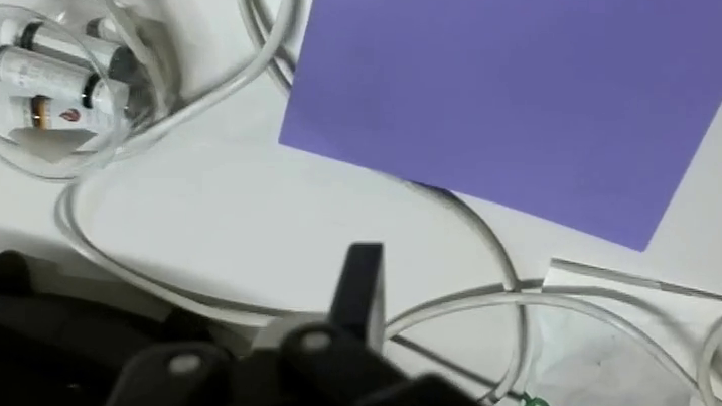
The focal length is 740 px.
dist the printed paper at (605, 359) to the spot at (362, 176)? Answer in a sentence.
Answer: The spot at (362, 176) lies at a distance from the printed paper at (605, 359) of about 22.9 cm.
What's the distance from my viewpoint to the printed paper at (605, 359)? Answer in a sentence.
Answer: Seen from the camera, the printed paper at (605, 359) lies at a depth of 54.3 cm.
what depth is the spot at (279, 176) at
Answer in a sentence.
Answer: From the viewpoint of this photo, the spot at (279, 176) is 55.1 cm away.
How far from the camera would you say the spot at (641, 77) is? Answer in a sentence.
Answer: The camera is separated from the spot at (641, 77) by 43.7 cm.
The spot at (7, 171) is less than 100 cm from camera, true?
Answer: Yes.
